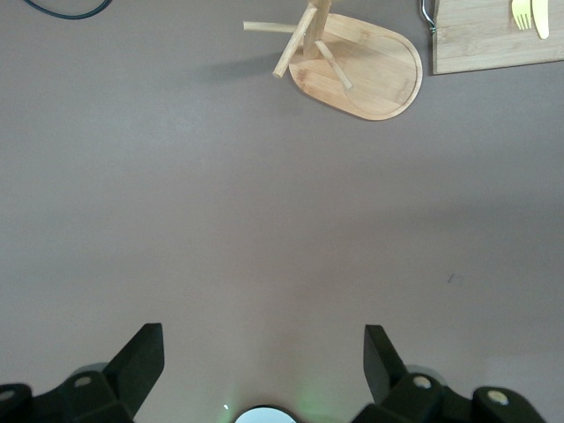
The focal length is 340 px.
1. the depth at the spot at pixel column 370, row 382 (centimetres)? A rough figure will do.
14 cm
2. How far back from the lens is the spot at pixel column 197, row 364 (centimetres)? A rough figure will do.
69 cm
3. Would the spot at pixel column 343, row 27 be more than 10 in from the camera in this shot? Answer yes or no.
Yes
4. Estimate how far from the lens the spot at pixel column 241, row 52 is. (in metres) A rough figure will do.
0.55 m
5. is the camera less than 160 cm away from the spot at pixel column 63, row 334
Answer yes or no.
Yes
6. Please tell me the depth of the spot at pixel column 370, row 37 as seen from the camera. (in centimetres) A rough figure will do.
53 cm
